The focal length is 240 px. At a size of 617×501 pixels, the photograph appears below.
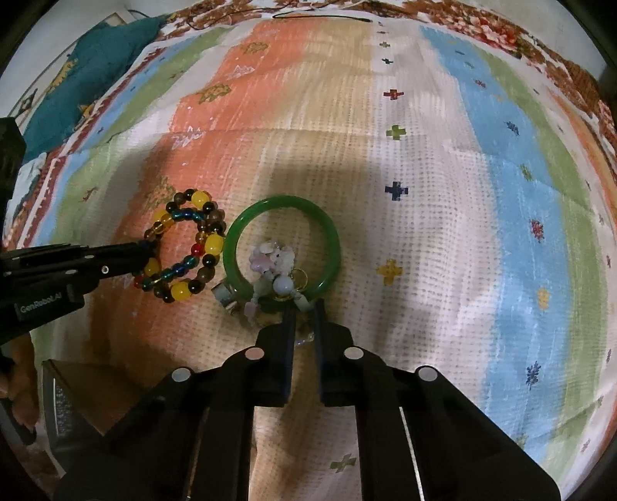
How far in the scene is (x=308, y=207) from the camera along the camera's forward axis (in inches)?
5.96

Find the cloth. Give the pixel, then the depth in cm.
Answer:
(444, 231), 13.6 cm

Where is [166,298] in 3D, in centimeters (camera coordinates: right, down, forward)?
(-9.6, 3.1, 14.0)

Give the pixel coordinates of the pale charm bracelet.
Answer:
[276,276]

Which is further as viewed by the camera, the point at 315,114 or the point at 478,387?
the point at 315,114

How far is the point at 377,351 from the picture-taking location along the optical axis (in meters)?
0.118

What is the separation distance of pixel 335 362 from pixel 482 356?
0.109m

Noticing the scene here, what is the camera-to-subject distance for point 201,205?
16.1cm

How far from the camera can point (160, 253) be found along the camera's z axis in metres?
0.155

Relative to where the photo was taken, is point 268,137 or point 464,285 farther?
point 268,137

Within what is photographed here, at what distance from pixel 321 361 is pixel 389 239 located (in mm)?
91

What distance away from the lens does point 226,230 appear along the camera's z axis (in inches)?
6.19

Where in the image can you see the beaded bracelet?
[181, 251]

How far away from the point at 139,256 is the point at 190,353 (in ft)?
0.254

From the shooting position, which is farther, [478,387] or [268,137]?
[268,137]

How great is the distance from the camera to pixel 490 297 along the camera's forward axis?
0.119m

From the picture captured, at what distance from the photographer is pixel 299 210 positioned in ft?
0.508

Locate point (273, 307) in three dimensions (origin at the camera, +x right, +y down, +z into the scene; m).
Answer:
(-0.019, 0.031, 0.130)

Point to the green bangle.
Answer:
[284, 251]

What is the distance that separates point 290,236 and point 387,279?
0.214 feet

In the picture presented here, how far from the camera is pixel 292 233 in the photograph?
0.492 feet
